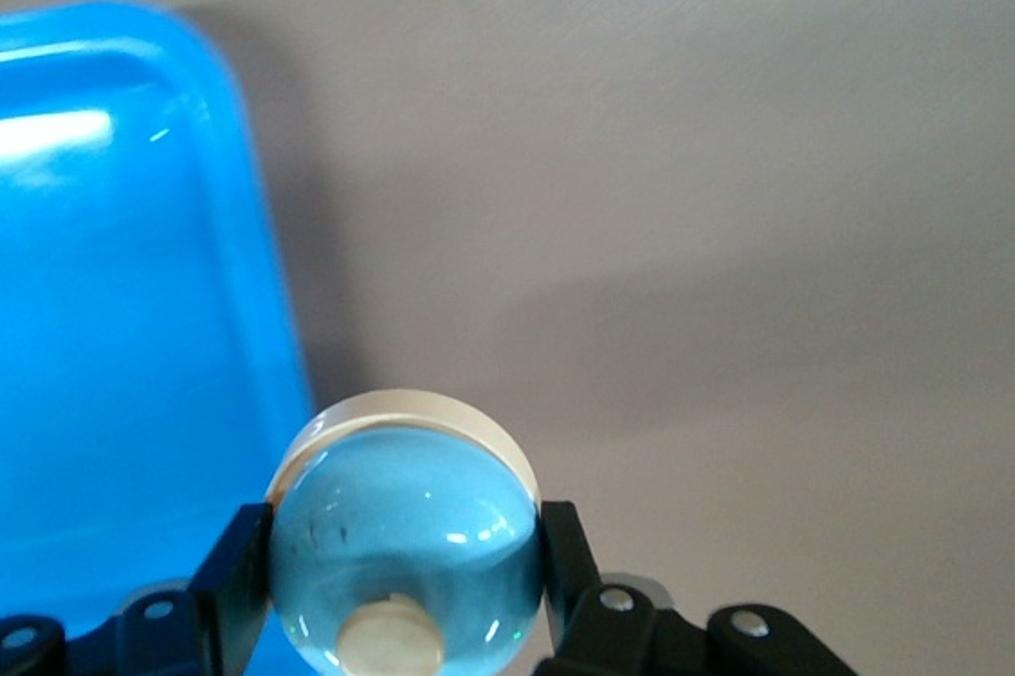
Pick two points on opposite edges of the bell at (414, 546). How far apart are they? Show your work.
Physical size ~ 5.4 cm
Endpoints: (268, 549), (540, 544)
Size in pixels = sqrt((540 - 268)**2 + (549 - 544)**2) = 272 px
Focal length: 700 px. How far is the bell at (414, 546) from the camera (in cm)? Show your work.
Distance = focal length * physical size / size in pixels = 700 * 5.4 / 272 = 13.9 cm
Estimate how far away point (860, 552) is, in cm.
29.0
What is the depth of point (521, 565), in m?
0.135
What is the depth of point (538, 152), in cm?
24.4
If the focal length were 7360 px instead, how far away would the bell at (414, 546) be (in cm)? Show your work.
Distance = focal length * physical size / size in pixels = 7360 * 5.4 / 272 = 146.1 cm
